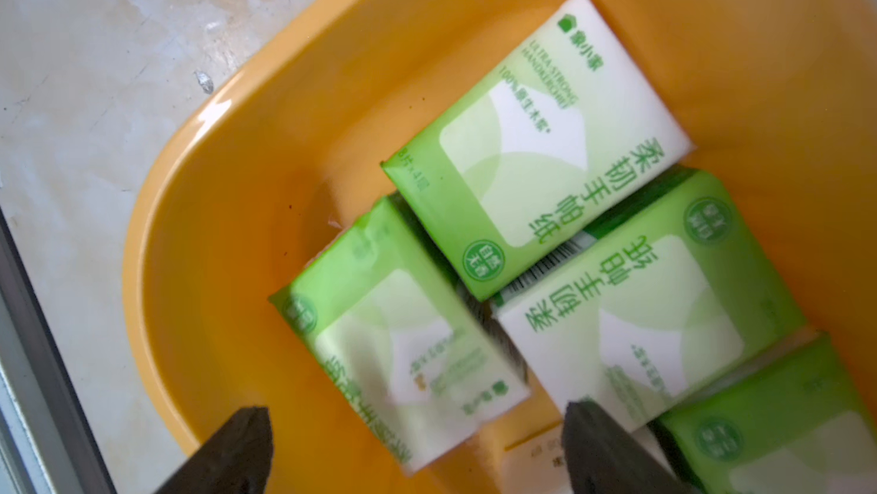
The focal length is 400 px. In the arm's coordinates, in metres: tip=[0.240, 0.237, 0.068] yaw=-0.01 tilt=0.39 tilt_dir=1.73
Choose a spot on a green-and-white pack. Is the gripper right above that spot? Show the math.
Green-and-white pack: pixel (563, 131)
Where the gripper would land: (418, 382)
Error right in the picture ≈ 0.039 m
Error up in the picture ≈ 0.070 m
Picture right, in the arm's axes = (cos(yaw), sin(yaw)) = (cos(-0.01), sin(-0.01)) = (1.000, -0.010)
Picture up, in the arm's axes = (-sin(yaw), cos(yaw)) = (0.010, 1.000)
Move = error right × picture right + error up × picture up = 0.039 × (1.000, -0.010) + 0.070 × (0.010, 1.000) = (0.040, 0.070) m
Goal = tip + move = (0.240, 0.237) + (0.040, 0.070) = (0.280, 0.307) m
Length of the move = √(0.040² + 0.070²) = 0.081 m
Lined up (within 0.02 m)? 0.081 ≥ 0.02, so no
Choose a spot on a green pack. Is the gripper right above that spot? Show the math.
Green pack: pixel (658, 298)
Where the gripper would land: (418, 382)
Error right in the picture ≈ 0.068 m
Error up in the picture ≈ 0.027 m
Picture right, in the arm's axes = (cos(yaw), sin(yaw)) = (cos(-0.01), sin(-0.01)) = (1.000, -0.010)
Picture up, in the arm's axes = (-sin(yaw), cos(yaw)) = (0.010, 1.000)
Move = error right × picture right + error up × picture up = 0.068 × (1.000, -0.010) + 0.027 × (0.010, 1.000) = (0.068, 0.026) m
Goal = tip + move = (0.240, 0.237) + (0.068, 0.026) = (0.308, 0.263) m
Length of the move = √(0.068² + 0.026²) = 0.073 m
Lined up (within 0.02 m)? 0.073 ≥ 0.02, so no
